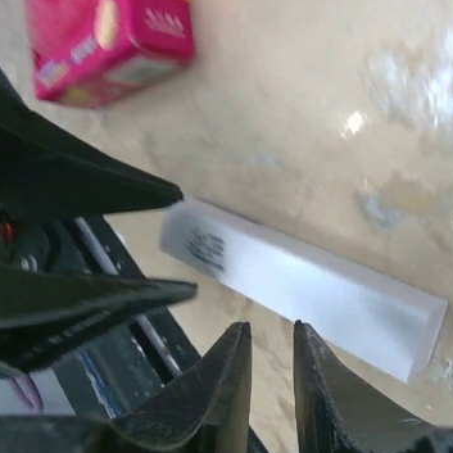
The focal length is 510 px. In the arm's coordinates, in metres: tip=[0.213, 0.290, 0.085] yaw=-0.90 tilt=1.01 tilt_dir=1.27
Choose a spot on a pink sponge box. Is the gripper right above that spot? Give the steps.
Pink sponge box: pixel (108, 17)
Going straight down, the gripper lands at: (367, 308)
Error right in the picture ≈ -0.136 m
Error up in the picture ≈ 0.133 m
Picture right, in the arm's axes = (cos(yaw), sin(yaw)) = (cos(-0.90), sin(-0.90)) = (0.622, -0.783)
Picture up, in the arm's axes = (-sin(yaw), cos(yaw)) = (0.783, 0.622)
Move = error right * picture right + error up * picture up = -0.136 * (0.622, -0.783) + 0.133 * (0.783, 0.622) = (0.020, 0.189) m
Target = tip + move = (0.213, 0.290) + (0.020, 0.189) = (0.233, 0.479) m
Distance to move = sqrt(0.020^2 + 0.189^2) = 0.190 m
Lined up (within 0.02 m)? 0.190 >= 0.02, so no
